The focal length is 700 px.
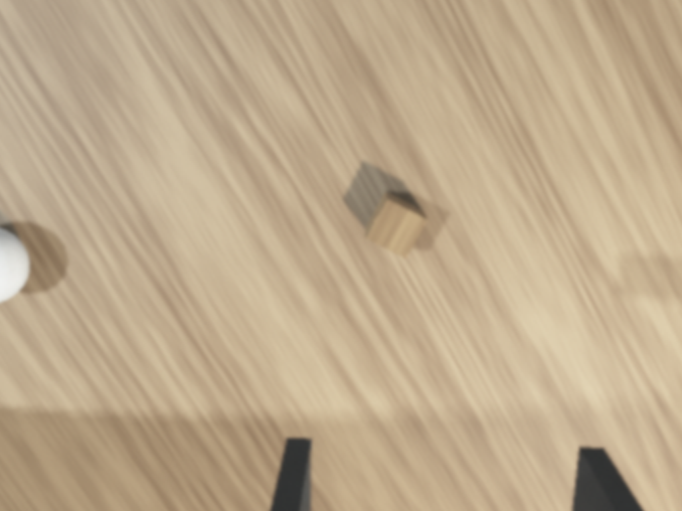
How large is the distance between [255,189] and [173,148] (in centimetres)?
3.7

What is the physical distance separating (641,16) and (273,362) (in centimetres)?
20.4

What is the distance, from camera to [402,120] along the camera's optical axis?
0.920ft

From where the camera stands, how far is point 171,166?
11.30 inches

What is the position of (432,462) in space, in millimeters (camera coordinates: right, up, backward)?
(41, -93, -315)

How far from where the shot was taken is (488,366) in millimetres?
304

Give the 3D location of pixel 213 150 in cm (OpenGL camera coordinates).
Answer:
(-5.2, 4.3, -28.5)

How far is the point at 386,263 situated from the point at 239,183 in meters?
0.069

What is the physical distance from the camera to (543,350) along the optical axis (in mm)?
302

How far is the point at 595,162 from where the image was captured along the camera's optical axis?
28.2cm

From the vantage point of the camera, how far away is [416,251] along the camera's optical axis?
0.961 feet

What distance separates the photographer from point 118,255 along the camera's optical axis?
11.67 inches

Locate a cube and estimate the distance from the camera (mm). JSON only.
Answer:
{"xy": [394, 225], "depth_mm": 272}

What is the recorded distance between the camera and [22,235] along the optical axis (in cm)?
29.6
